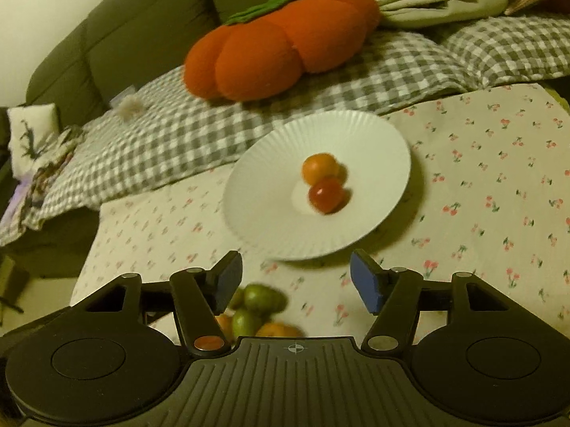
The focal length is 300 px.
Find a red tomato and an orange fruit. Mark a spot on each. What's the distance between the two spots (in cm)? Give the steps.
Red tomato: at (326, 195), depth: about 29.5 cm
Orange fruit: at (319, 166), depth: about 31.9 cm
Difference in the image plane: about 3.0 cm
Depth difference = 31.9 - 29.5 = 2.4 cm
Total distance = sqrt(difference in the image plane^2 + depth difference^2) = sqrt(3.0^2 + 2.4^2) = 3.8 cm
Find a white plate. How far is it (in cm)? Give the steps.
Position in the image: (268, 211)
Edges: (231, 230), (403, 138)
Span in pixels = sqrt((403 - 231)^2 + (230 - 138)^2) = 195 px
Real span: about 20.3 cm
Distance from the camera = focal length * real span / span in pixels = 300 * 20.3 / 195 = 31.2 cm
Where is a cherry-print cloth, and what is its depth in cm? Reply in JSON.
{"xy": [509, 193], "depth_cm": 24.1}
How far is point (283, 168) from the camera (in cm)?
36.8
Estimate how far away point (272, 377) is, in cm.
4.7
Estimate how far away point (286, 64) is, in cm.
37.5
